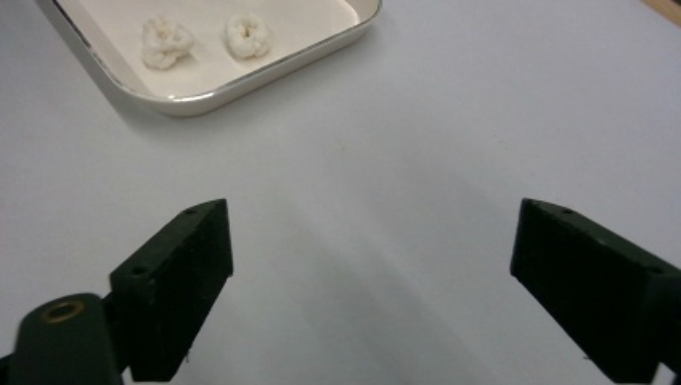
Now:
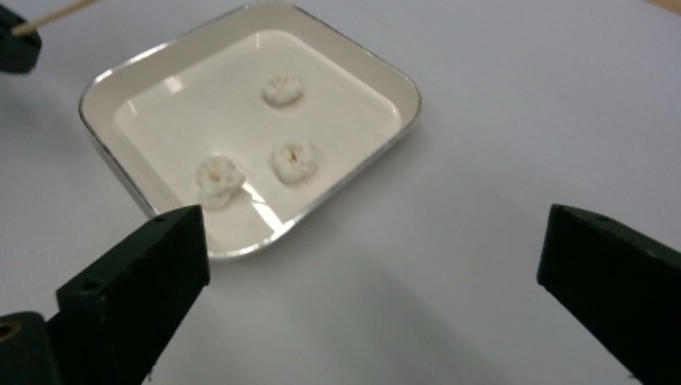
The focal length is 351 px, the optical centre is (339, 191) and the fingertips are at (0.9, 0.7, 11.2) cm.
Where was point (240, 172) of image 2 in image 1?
[189, 34]
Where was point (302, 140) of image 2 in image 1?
[258, 18]
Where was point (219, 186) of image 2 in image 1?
[165, 43]
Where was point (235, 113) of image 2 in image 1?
out of view
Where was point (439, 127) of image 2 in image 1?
[394, 37]
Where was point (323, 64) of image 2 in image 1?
out of view
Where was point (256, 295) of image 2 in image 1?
[188, 150]
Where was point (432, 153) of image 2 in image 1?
[384, 57]
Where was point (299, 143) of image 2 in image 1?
[255, 21]
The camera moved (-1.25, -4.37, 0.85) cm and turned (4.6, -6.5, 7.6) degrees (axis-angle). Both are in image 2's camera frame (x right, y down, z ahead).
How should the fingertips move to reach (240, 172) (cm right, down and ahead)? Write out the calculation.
Match in image 1: (189, 34)
Lens distortion: small
Corrected for the turn = (189, 34) rotated by (-4.6, 6.5, -7.6) degrees = (222, 89)
Parallax in y = 89 − 172 = -83 px
Pixels from centre = 89 − 191 = -102 px
Depth = (focal length × move down − pixels from centre × move ahead) / parallax = (351 × (-4.37) − (-102) × 0.85) / (-83) = (-1533.87 − (-86.7)) / (-83) = -1447.17 / (-83) = 17.4 cm
Right of the camera = (x − centre x) × depth / focal length = (240 − 339) × 17.4 / 351 = -4.9 cm
Down from the camera = (y − centre y) × depth / focal length = (172 − 191) × 17.4 / 351 = -0.9 cm
Offset = (right, down, depth) − fingertips = (-4.9, -0.9, 17.4) − (0.9, 0.7, 11.2) = (-5.8, -1.6, 6.2) cm
Between the fingers? no
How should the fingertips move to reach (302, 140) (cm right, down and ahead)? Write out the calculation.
Match in image 1: (258, 18)
Lens distortion: small
Corrected for the turn = (258, 18) rotated by (-4.6, 6.5, -7.6) degrees = (282, 64)
Parallax in y = 64 − 140 = -76 px
Pixels from centre = 64 − 191 = -127 px
Depth = (focal length × move down − pixels from centre × move ahead) / parallax = (351 × (-4.37) − (-127) × 0.85) / (-76) = (-1533.87 − (-107.95)) / (-76) = -1425.92 / (-76) = 18.8 cm
Right of the camera = (x − centre x) × depth / focal length = (302 − 339) × 18.8 / 351 = -2.0 cm
Down from the camera = (y − centre y) × depth / focal length = (140 − 191) × 18.8 / 351 = -2.7 cm
Offset = (right, down, depth) − fingertips = (-2.0, -2.7, 18.8) − (0.9, 0.7, 11.2) = (-2.9, -3.4, 7.6) cm
Between the fingers? no
